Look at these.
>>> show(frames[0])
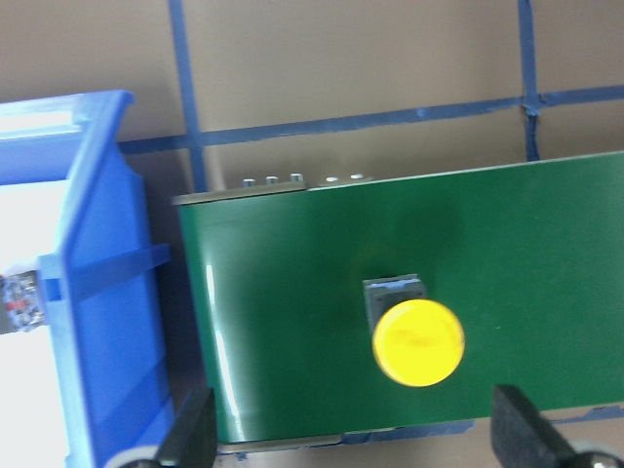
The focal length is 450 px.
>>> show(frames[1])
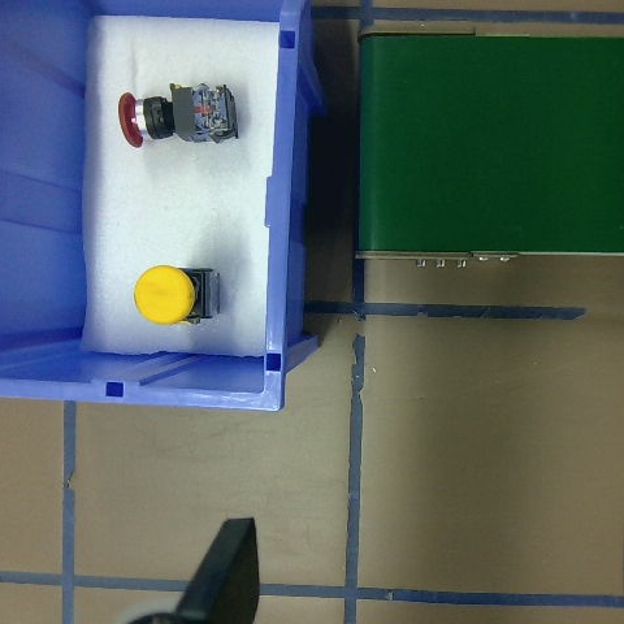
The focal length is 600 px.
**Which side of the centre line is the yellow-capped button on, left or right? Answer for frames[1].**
left

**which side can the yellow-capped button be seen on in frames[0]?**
right

